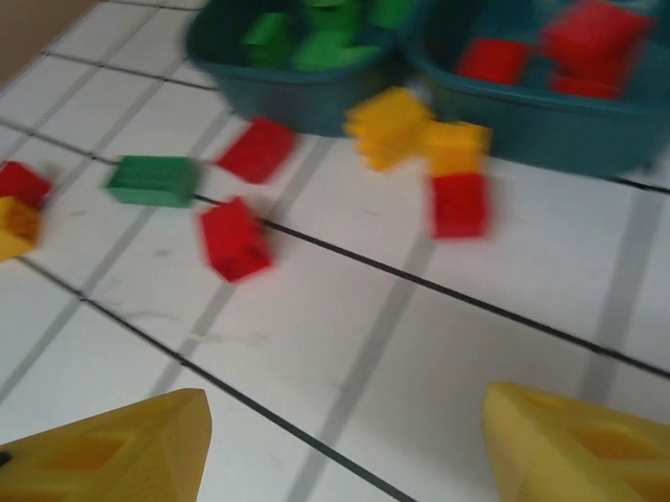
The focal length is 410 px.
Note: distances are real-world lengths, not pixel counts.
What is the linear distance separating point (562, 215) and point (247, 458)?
21.1cm

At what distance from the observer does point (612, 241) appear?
215 mm

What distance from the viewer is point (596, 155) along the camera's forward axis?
211 millimetres

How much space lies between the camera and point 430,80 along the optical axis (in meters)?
0.218

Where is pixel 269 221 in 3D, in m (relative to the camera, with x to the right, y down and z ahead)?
(-0.043, -0.023, 0.275)

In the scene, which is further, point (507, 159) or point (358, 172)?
point (358, 172)

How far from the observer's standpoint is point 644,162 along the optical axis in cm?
21.1

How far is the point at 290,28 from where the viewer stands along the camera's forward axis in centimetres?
36.5

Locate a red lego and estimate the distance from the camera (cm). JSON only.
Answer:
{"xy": [235, 240], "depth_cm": 23.4}

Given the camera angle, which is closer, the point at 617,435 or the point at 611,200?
the point at 617,435

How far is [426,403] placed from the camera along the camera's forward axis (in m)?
0.199

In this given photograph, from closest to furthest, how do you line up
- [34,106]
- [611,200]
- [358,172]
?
1. [611,200]
2. [358,172]
3. [34,106]

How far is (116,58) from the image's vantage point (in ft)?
1.407

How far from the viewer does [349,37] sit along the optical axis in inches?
13.02

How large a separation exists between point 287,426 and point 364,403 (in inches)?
1.62

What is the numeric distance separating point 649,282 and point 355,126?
0.179 m

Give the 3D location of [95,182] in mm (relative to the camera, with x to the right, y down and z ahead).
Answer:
(-197, -60, 338)

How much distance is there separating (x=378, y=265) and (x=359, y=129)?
0.085m
